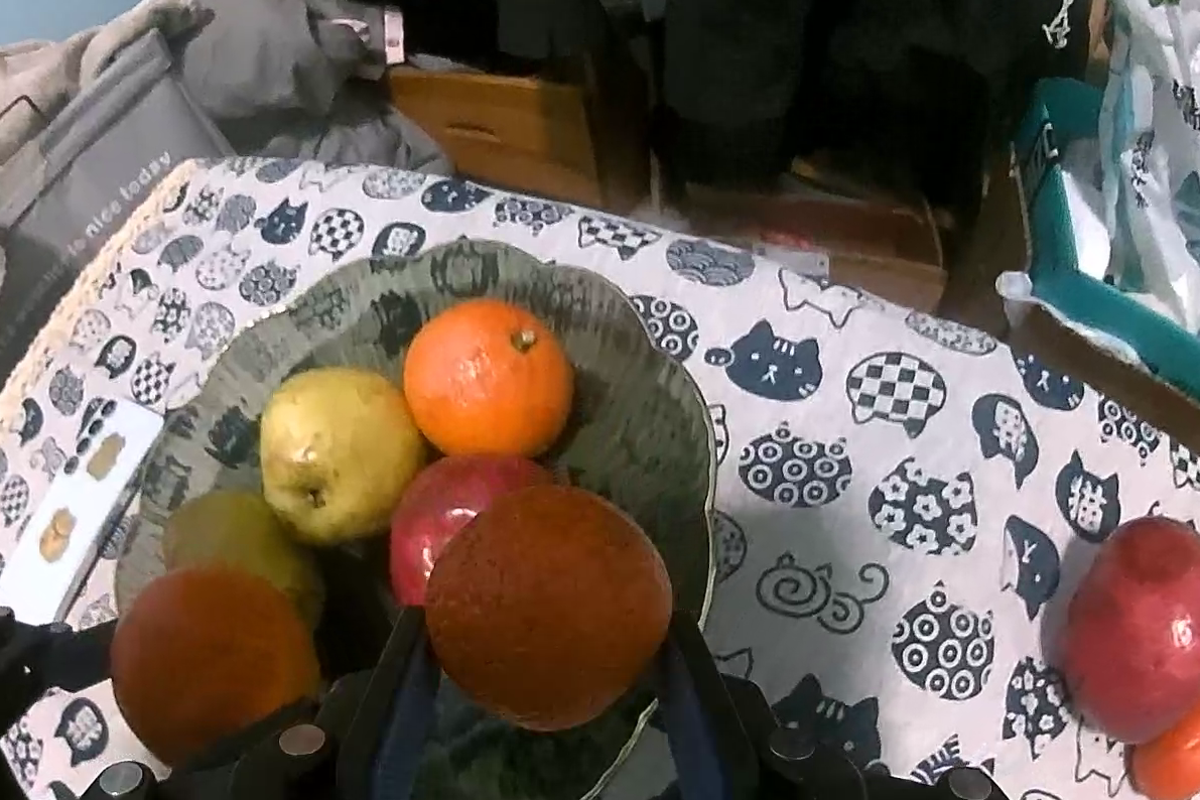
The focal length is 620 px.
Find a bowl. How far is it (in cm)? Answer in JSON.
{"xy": [496, 785], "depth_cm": 19.9}
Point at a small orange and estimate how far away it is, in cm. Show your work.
Pixel: (484, 371)
Edge pixels: (403, 374), (572, 380)
Apparent span = √((572 − 403)² + (380 − 374)²) = 169 px
Physical span ≈ 6.1 cm
Depth = focal length × physical span / apparent span = 620 × 6.1 / 169 = 22.4 cm
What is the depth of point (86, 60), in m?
0.40
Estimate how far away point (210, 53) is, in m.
0.51
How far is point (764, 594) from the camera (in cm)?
19.8
